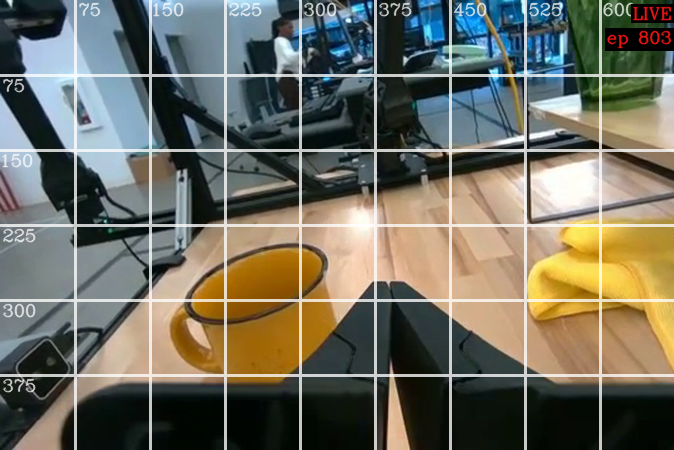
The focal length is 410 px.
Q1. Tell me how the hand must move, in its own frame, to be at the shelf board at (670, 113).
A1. right 0.236 m; up 0.030 m; forward 0.229 m

